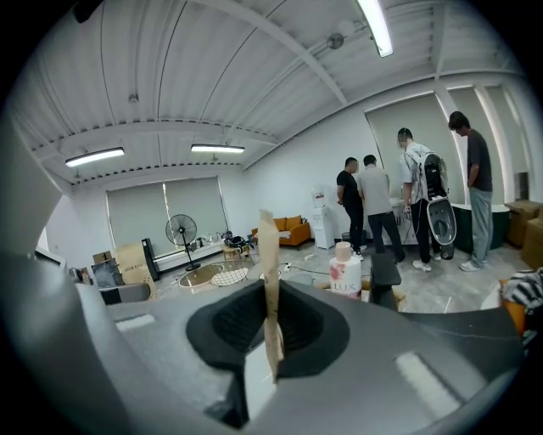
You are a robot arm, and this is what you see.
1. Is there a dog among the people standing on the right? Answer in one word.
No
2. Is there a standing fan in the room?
Yes, there is one.
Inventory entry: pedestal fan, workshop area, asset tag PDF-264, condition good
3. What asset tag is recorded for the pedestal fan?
The pedestal fan's asset tag is PDF-264.
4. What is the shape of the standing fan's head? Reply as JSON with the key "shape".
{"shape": "round"}
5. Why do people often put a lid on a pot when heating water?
A lid traps heat so the water boils faster.
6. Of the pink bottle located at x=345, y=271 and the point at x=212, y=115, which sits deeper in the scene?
the point at x=212, y=115
